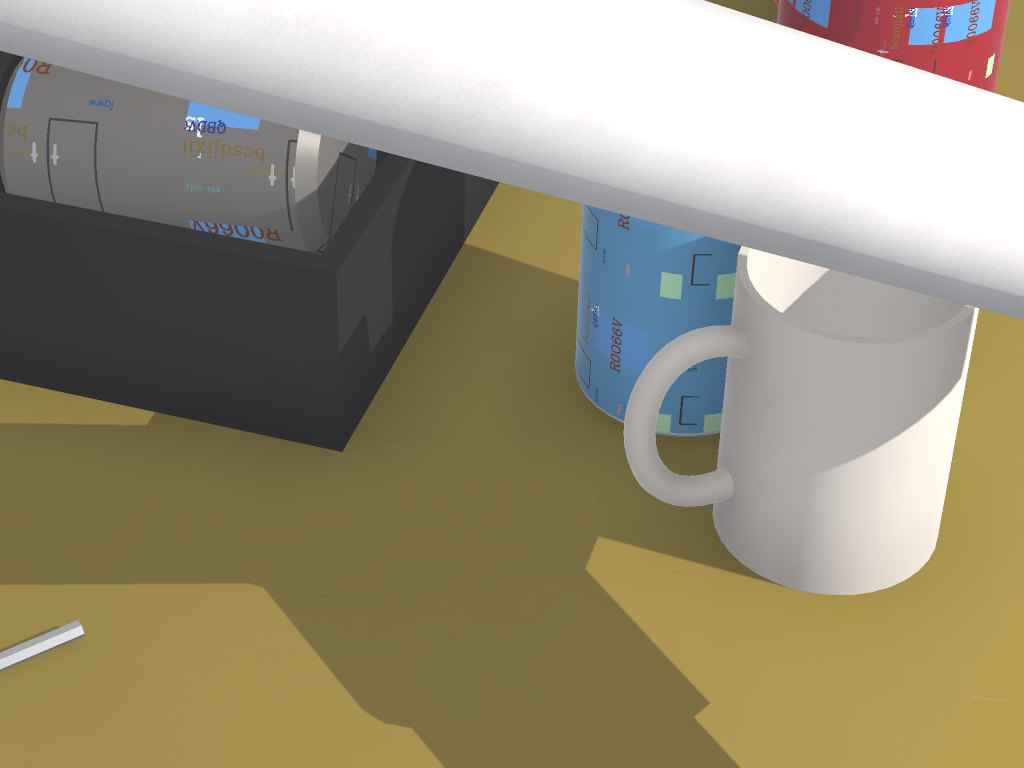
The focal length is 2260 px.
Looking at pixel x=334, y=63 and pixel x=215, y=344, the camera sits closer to pixel x=334, y=63.
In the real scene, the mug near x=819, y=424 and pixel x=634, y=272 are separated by 10cm, point to point.
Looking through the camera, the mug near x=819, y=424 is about 69cm away.
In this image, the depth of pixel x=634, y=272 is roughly 75cm.
